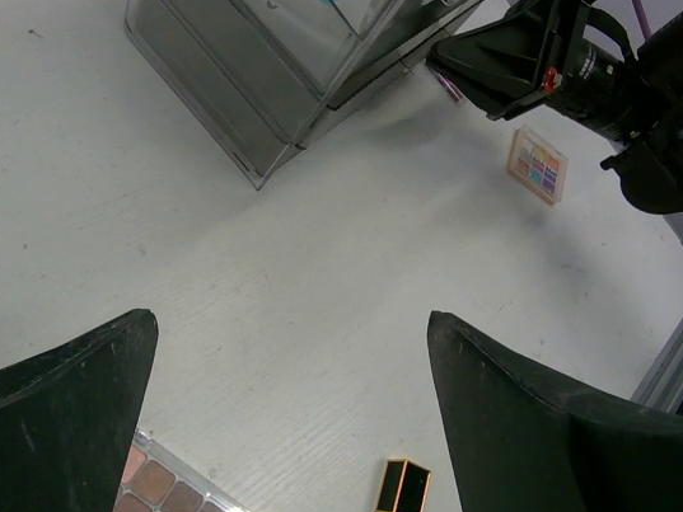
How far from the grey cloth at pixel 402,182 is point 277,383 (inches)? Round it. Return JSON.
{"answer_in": null}

Farther one, the table at pixel 330,287 or point 207,498? Return JSON.
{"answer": "table at pixel 330,287"}

Can you see the black-gold lipstick tube? Return JSON.
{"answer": true}

between the multicoloured palette at pixel 539,163 and point 286,220 which is further from camera
Return JSON.
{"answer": "multicoloured palette at pixel 539,163"}

